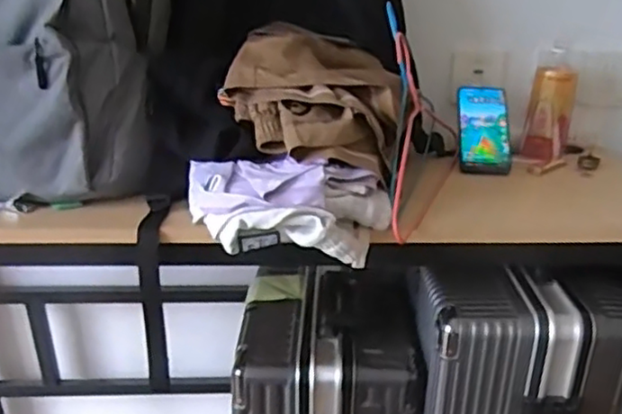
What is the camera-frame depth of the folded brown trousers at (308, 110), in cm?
80.2
